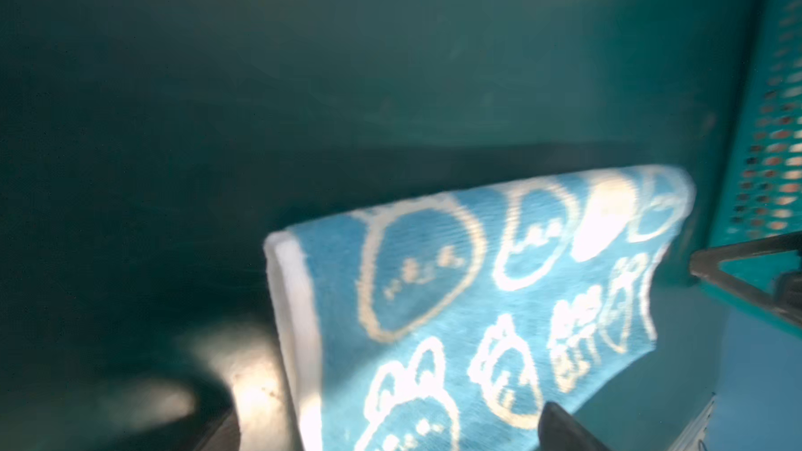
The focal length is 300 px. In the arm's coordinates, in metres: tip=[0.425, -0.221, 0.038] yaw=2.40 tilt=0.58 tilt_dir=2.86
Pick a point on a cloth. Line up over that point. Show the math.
Cloth: at (463, 307)
Where the gripper would land: (371, 380)
Offset right in the picture ~ 0.041 m
Offset up in the picture ~ 0.014 m
Picture right, in the arm's axes = (cos(yaw), sin(yaw)) = (cos(2.40), sin(2.40)) = (-0.737, 0.675)
Picture up, in the arm's axes = (-sin(yaw), cos(yaw)) = (-0.675, -0.737)
Move = offset right * picture right + offset up * picture up = 0.041 * (-0.737, 0.675) + 0.014 * (-0.675, -0.737) = (-0.040, 0.017) m
Target = tip + move = (0.425, -0.221) + (-0.040, 0.017) = (0.385, -0.204) m
Distance to move = sqrt((-0.040)**2 + 0.017**2) = 0.043 m
Already lined up (within 0.02 m)? 0.043 >= 0.02, so no
